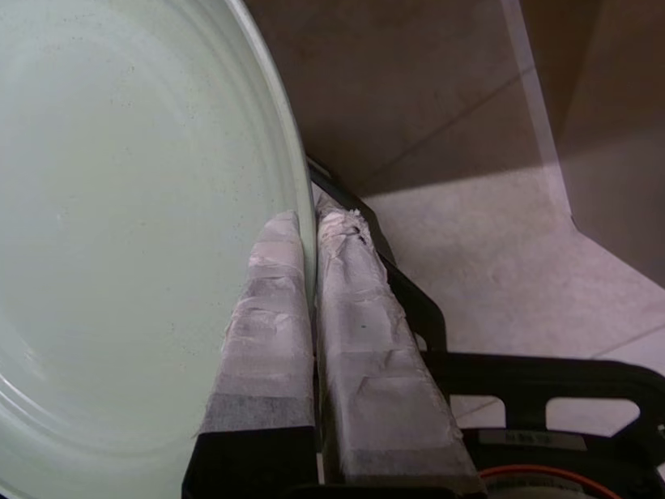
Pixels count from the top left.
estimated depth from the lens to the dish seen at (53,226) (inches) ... 7.2
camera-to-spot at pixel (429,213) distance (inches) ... 27.7
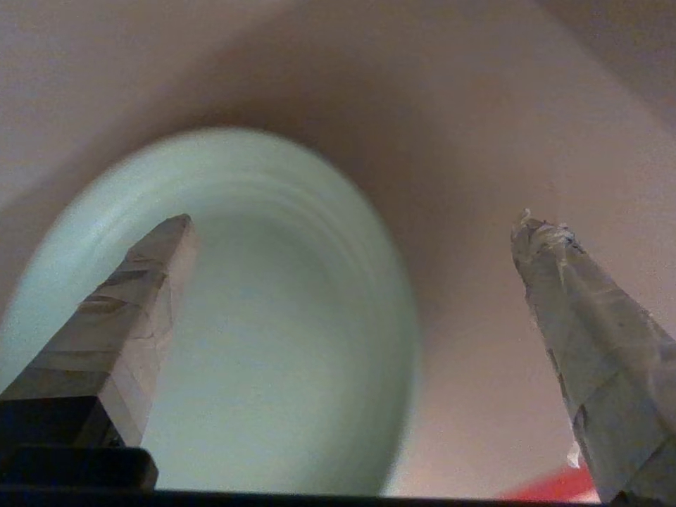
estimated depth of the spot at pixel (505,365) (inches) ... 6.5
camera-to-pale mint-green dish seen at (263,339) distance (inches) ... 7.8
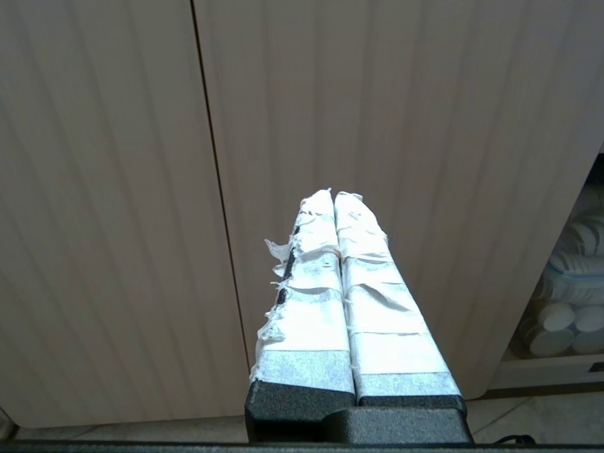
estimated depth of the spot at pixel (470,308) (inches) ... 23.6
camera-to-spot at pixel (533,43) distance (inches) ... 14.8
